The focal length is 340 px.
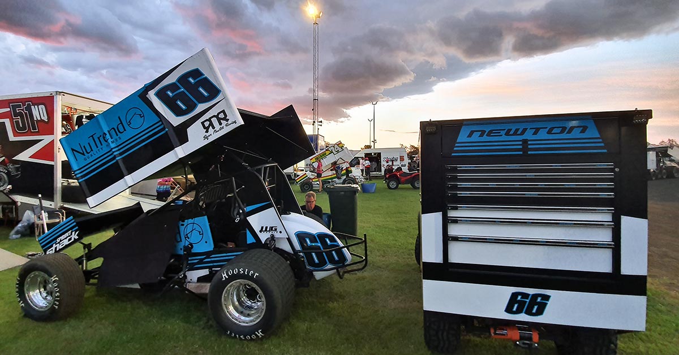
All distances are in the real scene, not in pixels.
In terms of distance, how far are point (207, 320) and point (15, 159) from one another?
23.5 feet

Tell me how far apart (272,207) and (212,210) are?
84 cm

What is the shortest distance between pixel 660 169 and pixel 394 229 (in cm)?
2432

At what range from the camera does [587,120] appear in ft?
8.03

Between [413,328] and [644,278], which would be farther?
[413,328]

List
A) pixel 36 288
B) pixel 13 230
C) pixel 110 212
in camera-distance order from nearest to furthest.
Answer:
pixel 36 288, pixel 110 212, pixel 13 230

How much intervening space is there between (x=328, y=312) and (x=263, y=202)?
1.51 meters

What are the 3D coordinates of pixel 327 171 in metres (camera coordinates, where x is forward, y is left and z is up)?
(21.14, 0.73, 0.37)

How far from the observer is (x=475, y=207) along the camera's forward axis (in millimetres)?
2666

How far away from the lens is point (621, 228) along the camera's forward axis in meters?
2.40

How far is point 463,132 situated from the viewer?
8.84 ft

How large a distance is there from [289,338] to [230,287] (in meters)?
0.79

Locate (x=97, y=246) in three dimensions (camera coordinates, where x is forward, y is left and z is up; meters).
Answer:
(4.09, 2.95, -0.85)

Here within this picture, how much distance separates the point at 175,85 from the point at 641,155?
153 inches

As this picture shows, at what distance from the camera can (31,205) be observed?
747 cm

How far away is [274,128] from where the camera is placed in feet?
13.8

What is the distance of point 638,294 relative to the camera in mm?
2385

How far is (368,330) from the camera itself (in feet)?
11.6

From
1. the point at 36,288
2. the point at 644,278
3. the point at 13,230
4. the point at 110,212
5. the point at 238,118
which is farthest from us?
the point at 13,230

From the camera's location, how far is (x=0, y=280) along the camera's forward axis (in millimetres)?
4867

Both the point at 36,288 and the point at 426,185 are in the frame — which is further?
the point at 36,288

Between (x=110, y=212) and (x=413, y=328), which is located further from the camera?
(x=110, y=212)

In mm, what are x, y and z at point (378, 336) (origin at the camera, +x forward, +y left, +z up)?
(3418, -401, -1618)
